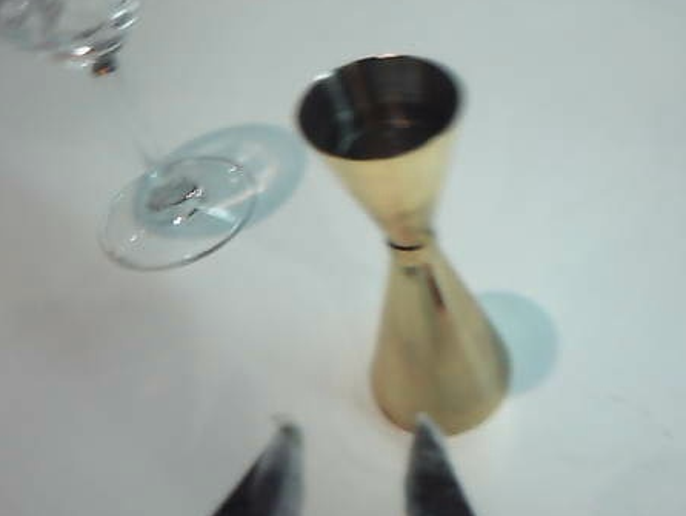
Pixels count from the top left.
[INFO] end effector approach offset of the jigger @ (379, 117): 10 cm
